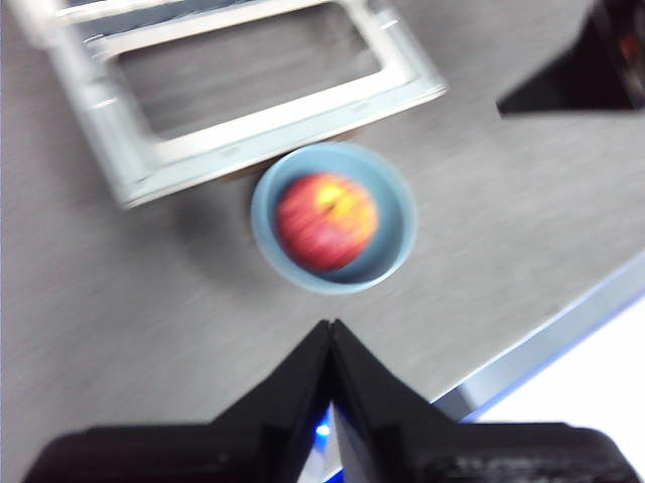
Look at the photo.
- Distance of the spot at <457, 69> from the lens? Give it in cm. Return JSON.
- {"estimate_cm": 48.5}
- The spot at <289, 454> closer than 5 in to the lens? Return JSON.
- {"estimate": true}
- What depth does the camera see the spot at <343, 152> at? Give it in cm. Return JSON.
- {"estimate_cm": 36.5}
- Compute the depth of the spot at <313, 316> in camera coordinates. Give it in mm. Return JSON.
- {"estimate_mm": 370}
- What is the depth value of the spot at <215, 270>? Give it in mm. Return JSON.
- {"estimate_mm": 365}
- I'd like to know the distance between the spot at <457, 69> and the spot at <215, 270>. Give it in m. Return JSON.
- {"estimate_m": 0.327}
